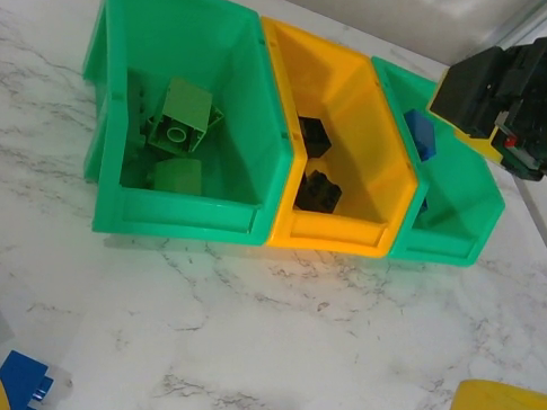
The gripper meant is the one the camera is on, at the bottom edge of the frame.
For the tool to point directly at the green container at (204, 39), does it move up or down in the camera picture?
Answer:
up
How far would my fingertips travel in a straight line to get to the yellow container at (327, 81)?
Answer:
about 15 inches
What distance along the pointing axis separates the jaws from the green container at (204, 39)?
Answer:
about 13 inches
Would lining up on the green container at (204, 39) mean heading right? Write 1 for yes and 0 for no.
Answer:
0
